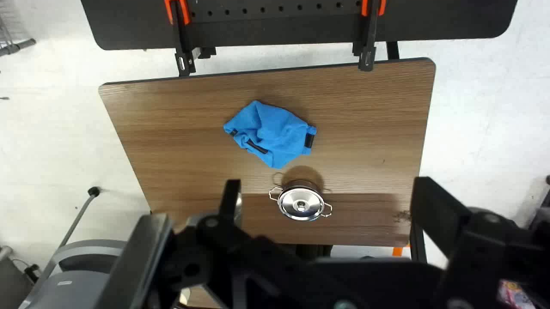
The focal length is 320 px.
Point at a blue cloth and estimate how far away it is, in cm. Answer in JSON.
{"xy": [266, 127], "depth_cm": 56.3}
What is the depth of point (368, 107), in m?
0.572
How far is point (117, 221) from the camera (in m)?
1.992
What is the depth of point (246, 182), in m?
0.723
